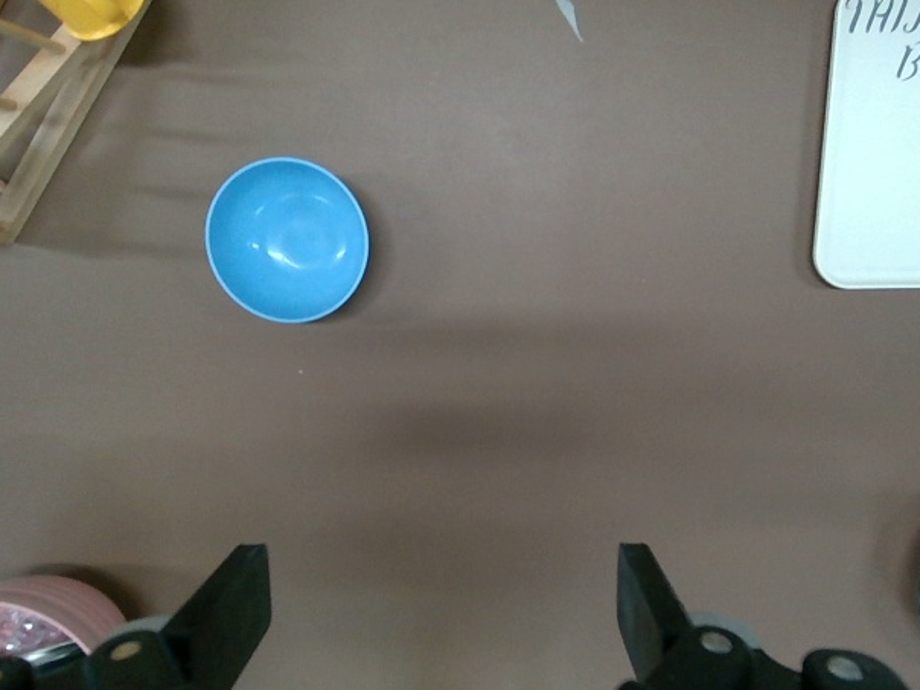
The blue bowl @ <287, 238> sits 42.3 cm from the gripper's fingertips.
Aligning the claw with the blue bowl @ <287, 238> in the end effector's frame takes 16.5 cm left and 11.4 cm up.
